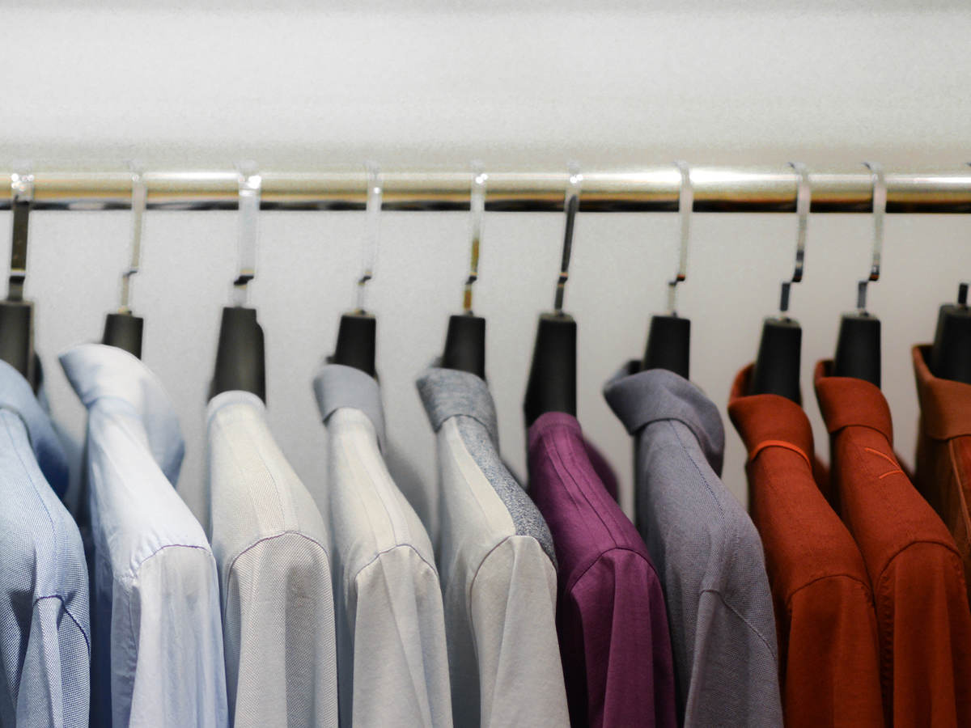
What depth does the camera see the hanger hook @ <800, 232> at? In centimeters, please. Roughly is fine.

92 cm

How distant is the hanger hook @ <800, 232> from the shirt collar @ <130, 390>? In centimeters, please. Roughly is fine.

41 cm

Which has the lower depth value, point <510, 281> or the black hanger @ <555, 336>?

The black hanger @ <555, 336>

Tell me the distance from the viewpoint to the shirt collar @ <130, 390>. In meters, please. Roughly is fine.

0.87 m

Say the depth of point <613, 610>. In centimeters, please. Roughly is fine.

81 cm

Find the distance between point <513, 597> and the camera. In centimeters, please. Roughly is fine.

79 cm

